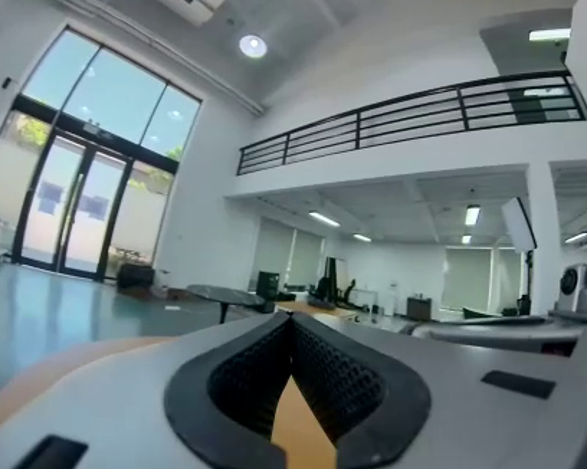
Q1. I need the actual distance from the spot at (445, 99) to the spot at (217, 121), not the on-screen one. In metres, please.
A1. around 4.121 metres

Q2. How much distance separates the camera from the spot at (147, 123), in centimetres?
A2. around 324.0 centimetres

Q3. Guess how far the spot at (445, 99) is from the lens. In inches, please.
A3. around 78.6 inches

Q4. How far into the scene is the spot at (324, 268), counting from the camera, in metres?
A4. around 7.149 metres

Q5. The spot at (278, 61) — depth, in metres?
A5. around 3.881 metres

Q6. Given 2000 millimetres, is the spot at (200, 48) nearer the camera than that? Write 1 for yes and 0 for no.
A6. 0

